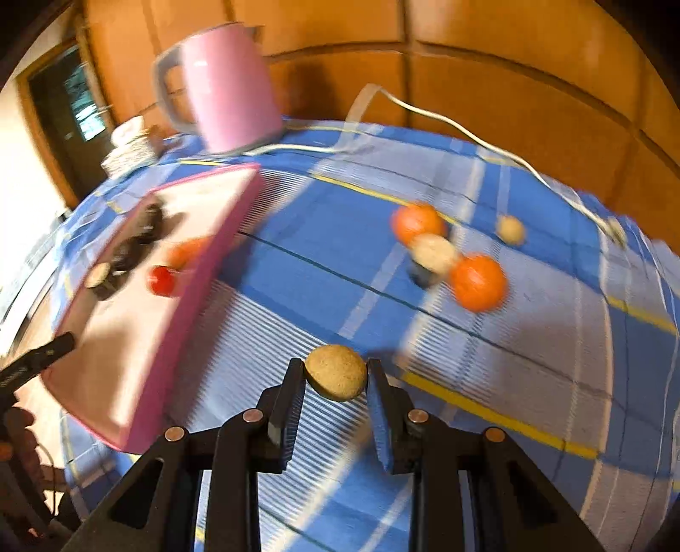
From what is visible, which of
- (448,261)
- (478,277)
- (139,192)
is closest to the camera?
(478,277)

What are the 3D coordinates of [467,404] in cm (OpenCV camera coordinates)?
(7.5, 6.1, 12.5)

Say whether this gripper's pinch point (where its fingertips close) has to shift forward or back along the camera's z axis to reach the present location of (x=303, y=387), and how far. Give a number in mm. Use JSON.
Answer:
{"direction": "back", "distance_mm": 24}

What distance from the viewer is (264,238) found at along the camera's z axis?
0.218m

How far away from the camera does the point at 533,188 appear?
22.0 cm

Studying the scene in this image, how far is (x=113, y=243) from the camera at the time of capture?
228 mm

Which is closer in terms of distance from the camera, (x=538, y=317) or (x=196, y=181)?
(x=538, y=317)

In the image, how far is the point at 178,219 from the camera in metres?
0.259

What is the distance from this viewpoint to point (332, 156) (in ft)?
0.983

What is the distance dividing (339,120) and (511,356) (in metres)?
0.469

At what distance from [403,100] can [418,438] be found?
451 millimetres

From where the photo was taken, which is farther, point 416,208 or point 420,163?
point 420,163

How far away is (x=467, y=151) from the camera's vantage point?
283mm

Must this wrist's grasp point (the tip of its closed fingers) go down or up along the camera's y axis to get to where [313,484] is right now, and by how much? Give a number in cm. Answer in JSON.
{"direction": "down", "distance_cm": 5.8}

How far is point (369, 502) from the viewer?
0.324ft

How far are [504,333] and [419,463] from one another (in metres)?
0.129

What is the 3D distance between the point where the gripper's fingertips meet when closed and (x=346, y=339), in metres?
0.031

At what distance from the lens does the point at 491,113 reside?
263 mm

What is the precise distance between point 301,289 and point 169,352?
0.101m

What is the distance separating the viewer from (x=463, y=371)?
0.137 m

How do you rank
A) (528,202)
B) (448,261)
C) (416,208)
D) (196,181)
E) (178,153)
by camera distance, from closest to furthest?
(448,261) < (416,208) < (528,202) < (196,181) < (178,153)

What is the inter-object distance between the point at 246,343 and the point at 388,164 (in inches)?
9.89

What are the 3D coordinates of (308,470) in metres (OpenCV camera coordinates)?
(-0.013, 0.089, 0.112)

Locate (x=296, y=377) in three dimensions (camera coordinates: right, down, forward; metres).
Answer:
(-0.016, 0.033, 0.102)

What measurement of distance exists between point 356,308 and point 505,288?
0.324ft

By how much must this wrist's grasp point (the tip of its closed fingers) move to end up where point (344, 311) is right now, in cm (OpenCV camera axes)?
(0.5, -2.6, 4.0)

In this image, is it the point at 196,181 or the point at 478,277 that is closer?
the point at 478,277
